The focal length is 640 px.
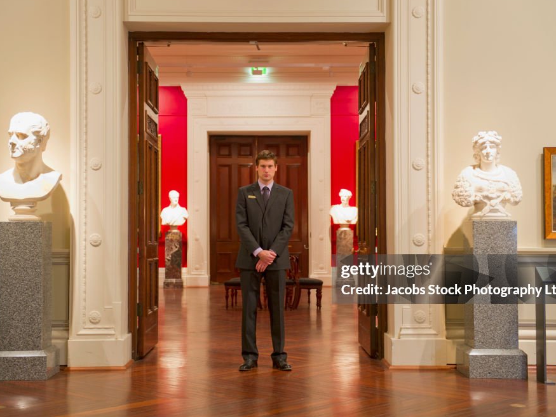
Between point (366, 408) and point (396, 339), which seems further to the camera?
point (396, 339)

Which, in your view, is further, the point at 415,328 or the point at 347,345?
the point at 347,345

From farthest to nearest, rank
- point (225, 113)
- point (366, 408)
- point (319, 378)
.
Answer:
point (225, 113), point (319, 378), point (366, 408)

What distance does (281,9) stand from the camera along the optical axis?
5723 millimetres

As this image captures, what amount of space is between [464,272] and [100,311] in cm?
314

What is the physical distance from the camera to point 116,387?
481 centimetres

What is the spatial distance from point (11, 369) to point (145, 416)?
1.72 metres

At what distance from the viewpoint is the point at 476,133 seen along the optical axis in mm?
5808

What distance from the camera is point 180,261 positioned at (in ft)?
44.8

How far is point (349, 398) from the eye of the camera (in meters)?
4.50

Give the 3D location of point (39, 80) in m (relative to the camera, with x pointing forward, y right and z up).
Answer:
(5.73, -2.14, 1.15)

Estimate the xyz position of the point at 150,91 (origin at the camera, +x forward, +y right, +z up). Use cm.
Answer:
(640, -128, 117)

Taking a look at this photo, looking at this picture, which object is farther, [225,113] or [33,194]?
[225,113]

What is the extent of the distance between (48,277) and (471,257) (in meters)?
3.51

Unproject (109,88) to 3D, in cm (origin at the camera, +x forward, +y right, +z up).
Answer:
(560, -148, 106)

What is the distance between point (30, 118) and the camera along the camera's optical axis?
16.9ft

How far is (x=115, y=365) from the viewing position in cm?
551

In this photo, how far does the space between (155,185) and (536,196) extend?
3711 millimetres

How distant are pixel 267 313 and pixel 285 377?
456 centimetres

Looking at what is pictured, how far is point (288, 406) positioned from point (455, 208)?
2494 millimetres

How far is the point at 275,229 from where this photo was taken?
5462 millimetres

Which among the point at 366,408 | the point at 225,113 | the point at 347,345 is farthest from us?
the point at 225,113

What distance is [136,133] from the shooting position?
233 inches
